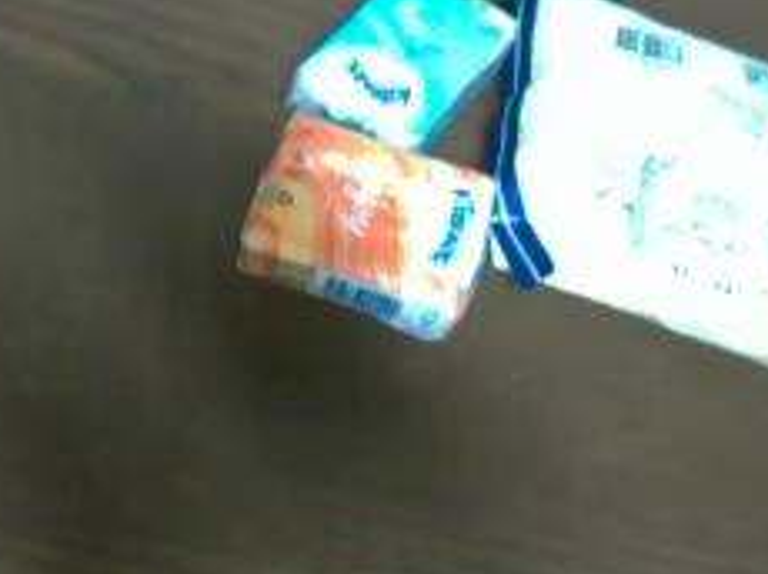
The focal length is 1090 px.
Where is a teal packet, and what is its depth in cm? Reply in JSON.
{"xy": [395, 71], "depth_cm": 37.0}
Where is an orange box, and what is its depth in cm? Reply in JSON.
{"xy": [365, 231], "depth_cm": 34.4}
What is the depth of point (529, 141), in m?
0.362
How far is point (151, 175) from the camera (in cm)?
37.1
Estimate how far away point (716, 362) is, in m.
0.381
